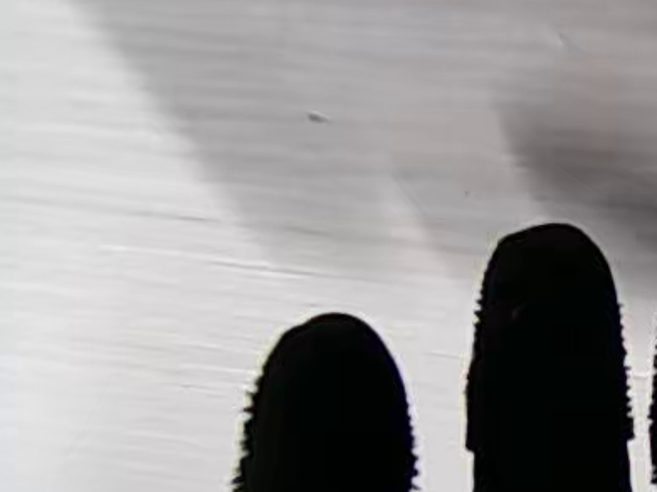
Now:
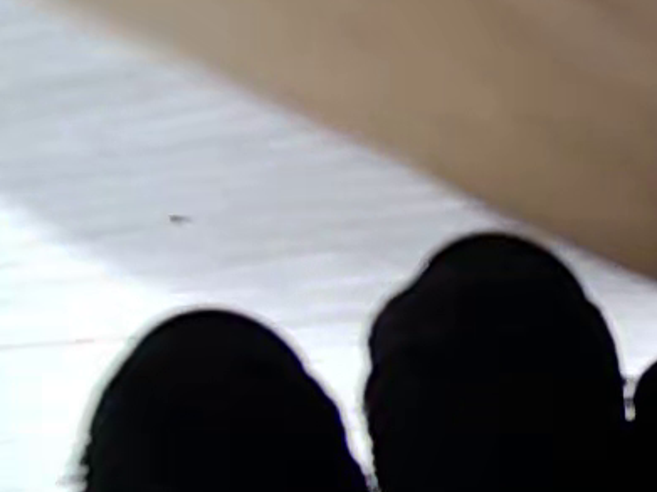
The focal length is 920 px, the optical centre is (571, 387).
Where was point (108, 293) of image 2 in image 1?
[196, 174]
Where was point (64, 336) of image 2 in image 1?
[128, 207]
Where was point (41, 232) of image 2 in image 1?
[165, 102]
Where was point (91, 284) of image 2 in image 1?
[184, 163]
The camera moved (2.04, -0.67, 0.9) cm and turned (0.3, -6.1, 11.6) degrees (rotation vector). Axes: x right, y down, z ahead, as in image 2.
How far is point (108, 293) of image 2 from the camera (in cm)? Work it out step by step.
Same point in image 1: (196, 174)
Lens distortion: small
Without the rotation = (196, 174) rotated by (-0.3, 6.1, -11.6) degrees = (273, 254)
Disparity in x = 273 - 108 = 165 px
Pixels from centre = 273 - 571 = -298 px
Depth = (focal length * move right - pixels from centre * move ahead) / disparity = (920 * 2.04 - (-298) * 0.9) / 165 = (1876.8 - (-268.2)) / 165 = 2145 / 165 = 13.0 cm
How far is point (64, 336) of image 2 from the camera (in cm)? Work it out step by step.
Same point in image 1: (128, 207)
Lens distortion: small
Without the rotation = (128, 207) rotated by (-0.3, 6.1, -11.6) degrees = (218, 299)
Disparity in x = 218 - 64 = 154 px
Pixels from centre = 218 - 571 = -353 px
Depth = (focal length * move right - pixels from centre * move ahead) / disparity = (920 * 2.04 - (-353) * 0.9) / 154 = (1876.8 - (-317.7)) / 154 = 2194.5 / 154 = 14.2 cm
